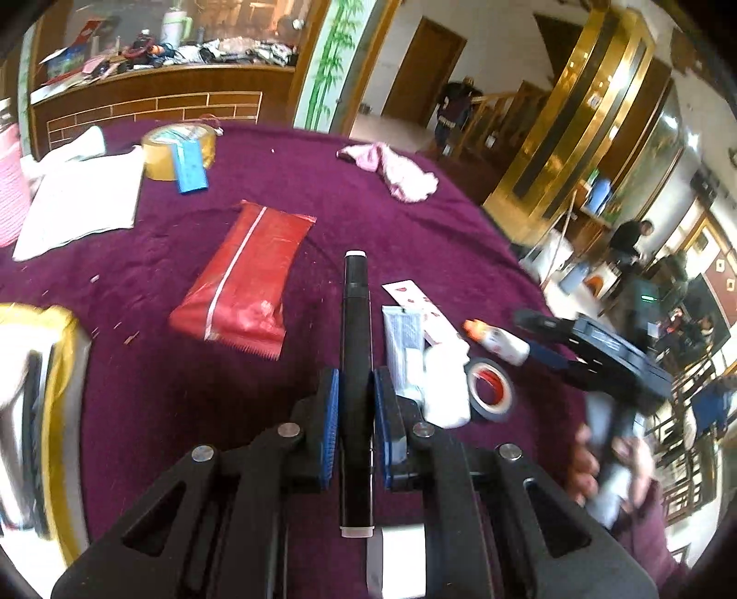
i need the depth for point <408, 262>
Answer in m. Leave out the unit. 0.323
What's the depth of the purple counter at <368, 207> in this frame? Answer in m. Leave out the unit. 0.377
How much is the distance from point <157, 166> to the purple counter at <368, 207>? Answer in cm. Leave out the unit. 29.9
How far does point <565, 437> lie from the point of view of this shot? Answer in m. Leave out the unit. 0.228
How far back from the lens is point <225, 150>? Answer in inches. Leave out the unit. 14.8
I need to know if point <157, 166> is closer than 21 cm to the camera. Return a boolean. false
